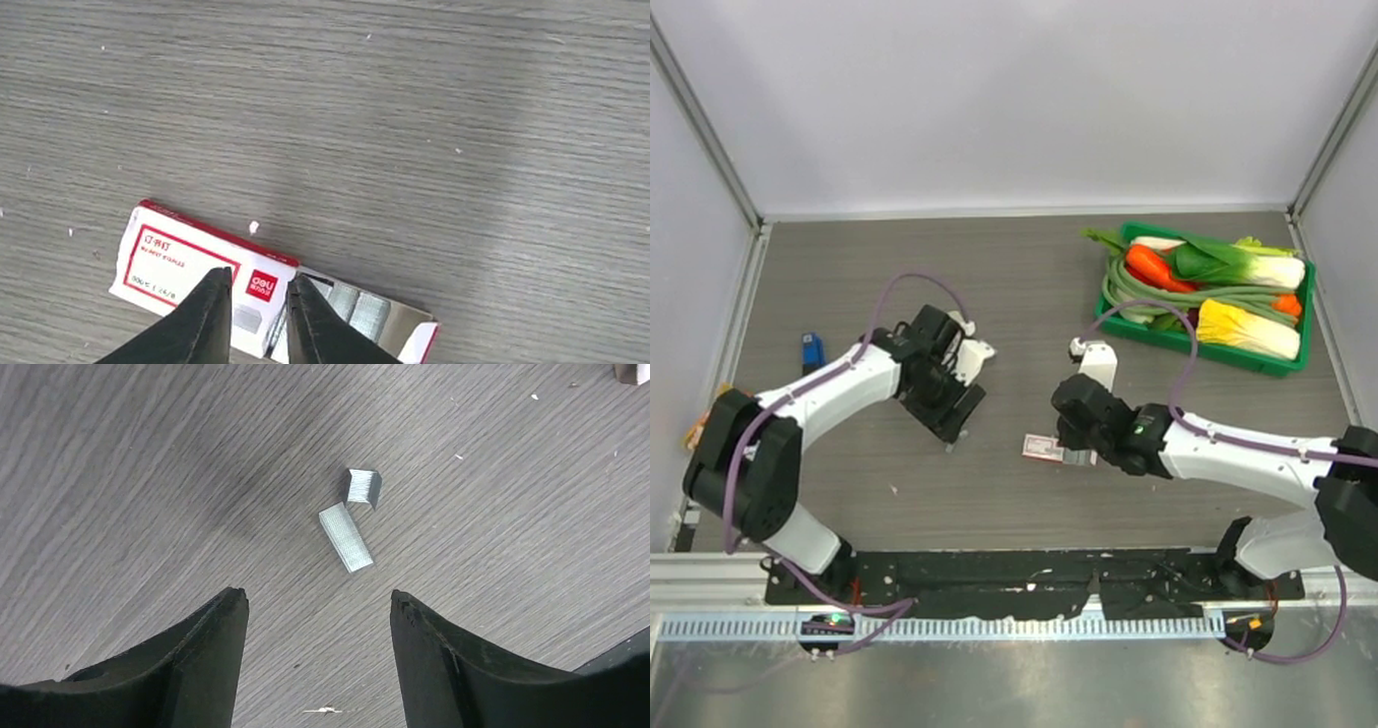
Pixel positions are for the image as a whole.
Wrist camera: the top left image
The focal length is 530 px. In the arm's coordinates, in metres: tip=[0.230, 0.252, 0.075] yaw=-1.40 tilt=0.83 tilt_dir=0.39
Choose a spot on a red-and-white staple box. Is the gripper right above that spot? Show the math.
Red-and-white staple box: pixel (170, 261)
Going straight down, the gripper lands at: (296, 258)
Gap right in the image ≈ -0.046 m
Gap up in the image ≈ -0.001 m
Image right, in the arm's axes = (cos(yaw), sin(yaw)) = (cos(-1.40), sin(-1.40)) = (0.170, -0.985)
Image up, in the arm's axes = (-sin(yaw), cos(yaw)) = (0.985, 0.170)
Move = gap right × image right + gap up × image up = -0.046 × (0.170, -0.985) + (-0.001) × (0.985, 0.170) = (-0.009, 0.045) m
Goal = tip + move = (0.230, 0.252) + (-0.009, 0.045) = (0.221, 0.297) m
Length of the move = √((-0.009)² + 0.045²) = 0.046 m
Lined up (within 0.02 m)? 0.046 ≥ 0.02, so no
